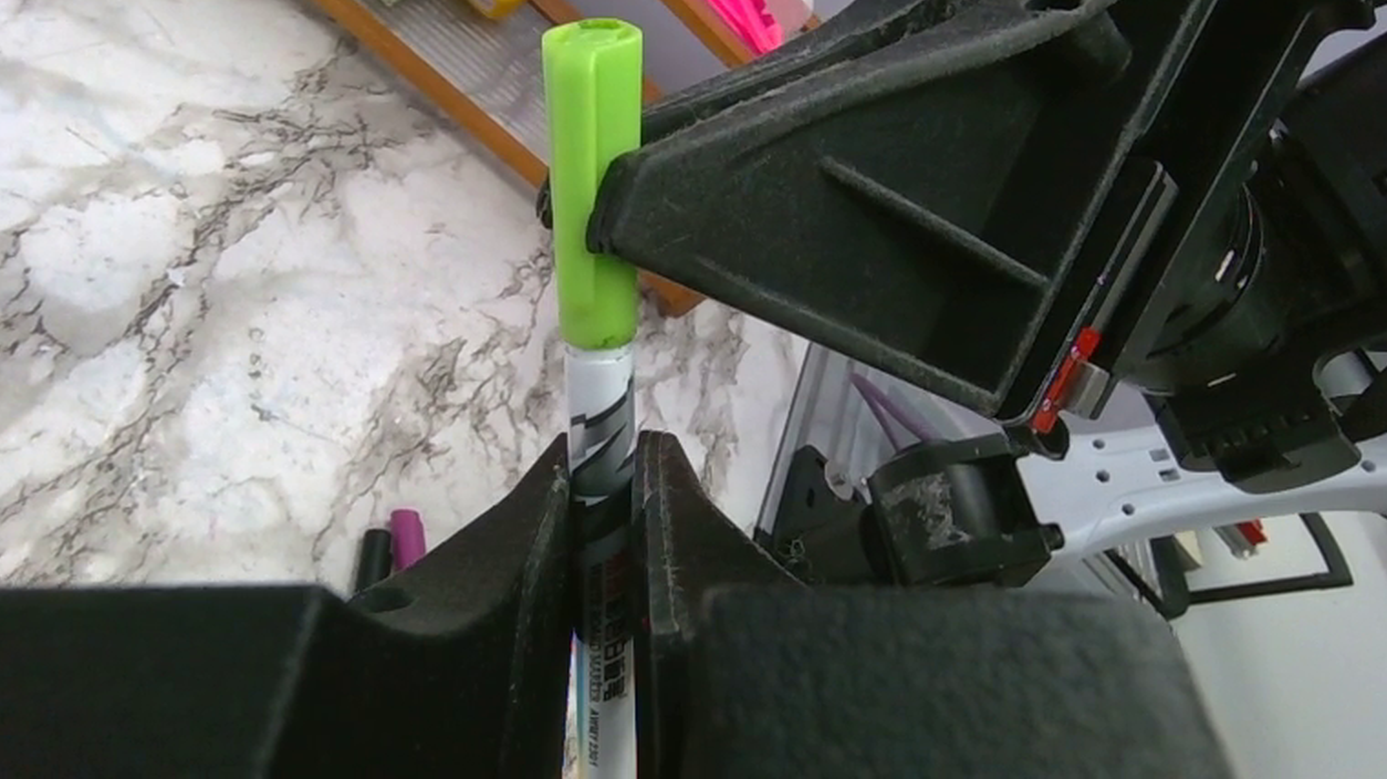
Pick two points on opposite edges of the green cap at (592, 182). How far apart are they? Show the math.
Real size: about 4.2 cm
Edges: (592, 20), (592, 349)
Size in pixels = 349 - 20 = 329 px
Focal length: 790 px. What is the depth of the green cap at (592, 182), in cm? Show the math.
Depth = focal length * real size / size in pixels = 790 * 4.2 / 329 = 10.1 cm
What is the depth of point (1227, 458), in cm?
23.3
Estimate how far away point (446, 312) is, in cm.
40.0
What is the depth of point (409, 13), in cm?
46.9
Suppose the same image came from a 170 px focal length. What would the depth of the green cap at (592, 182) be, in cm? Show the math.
Depth = focal length * real size / size in pixels = 170 * 4.2 / 329 = 2.2 cm
